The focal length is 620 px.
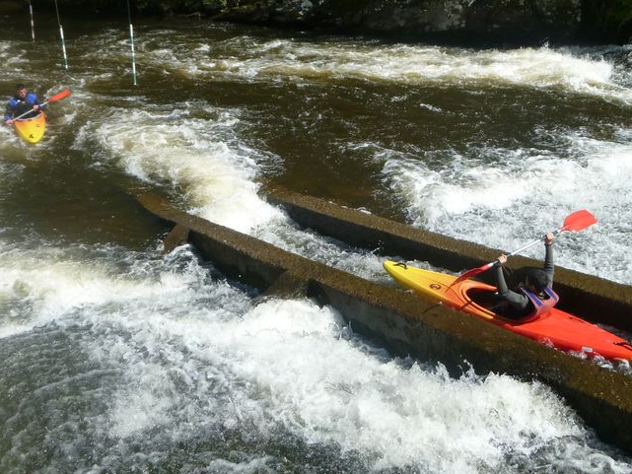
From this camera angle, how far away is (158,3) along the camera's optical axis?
19701 mm

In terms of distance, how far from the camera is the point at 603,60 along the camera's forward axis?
13.6m

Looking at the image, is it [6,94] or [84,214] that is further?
[6,94]

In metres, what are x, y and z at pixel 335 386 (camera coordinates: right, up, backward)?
(0.17, -1.24, -5.23)

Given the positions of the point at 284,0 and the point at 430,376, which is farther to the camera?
the point at 284,0

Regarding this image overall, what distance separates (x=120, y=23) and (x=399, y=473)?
708 inches

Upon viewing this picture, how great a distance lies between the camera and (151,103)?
12.1m

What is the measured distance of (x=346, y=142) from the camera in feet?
33.1

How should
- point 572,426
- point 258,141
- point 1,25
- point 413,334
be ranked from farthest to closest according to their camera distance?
1. point 1,25
2. point 258,141
3. point 413,334
4. point 572,426

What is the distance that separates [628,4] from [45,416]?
14862mm

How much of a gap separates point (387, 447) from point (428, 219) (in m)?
3.65

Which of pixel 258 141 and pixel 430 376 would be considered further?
pixel 258 141

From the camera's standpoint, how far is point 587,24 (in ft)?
49.0

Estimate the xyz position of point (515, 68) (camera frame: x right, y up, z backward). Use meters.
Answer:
(4.46, 3.77, -13.34)

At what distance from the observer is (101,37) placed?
17.3 m

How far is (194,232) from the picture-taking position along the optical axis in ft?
23.9

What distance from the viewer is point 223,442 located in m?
4.72

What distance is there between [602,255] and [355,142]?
464 cm

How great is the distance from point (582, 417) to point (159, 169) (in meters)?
6.90

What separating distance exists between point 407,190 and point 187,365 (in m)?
4.10

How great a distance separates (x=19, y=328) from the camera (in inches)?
242

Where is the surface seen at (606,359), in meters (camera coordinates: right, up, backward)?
(2.46, -1.03, -5.13)

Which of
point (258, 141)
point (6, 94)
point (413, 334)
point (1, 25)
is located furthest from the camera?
point (1, 25)
